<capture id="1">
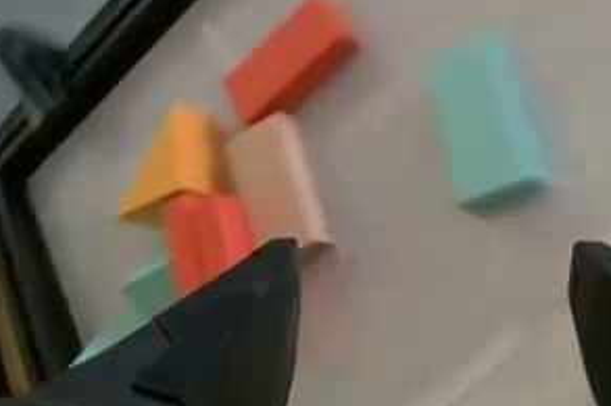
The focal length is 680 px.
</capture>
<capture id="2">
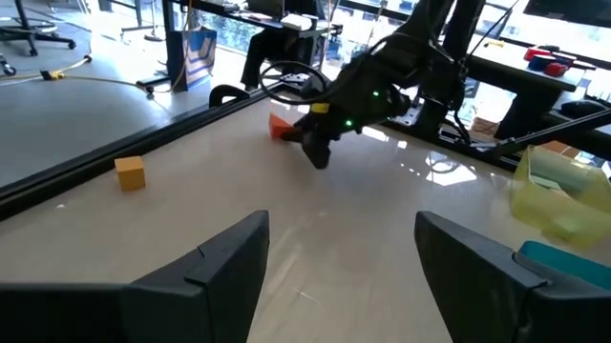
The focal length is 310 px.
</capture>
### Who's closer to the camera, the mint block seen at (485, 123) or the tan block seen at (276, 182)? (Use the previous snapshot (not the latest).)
I'd say the mint block.

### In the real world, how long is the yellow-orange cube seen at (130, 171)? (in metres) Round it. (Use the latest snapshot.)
Around 0.04m, longest side.

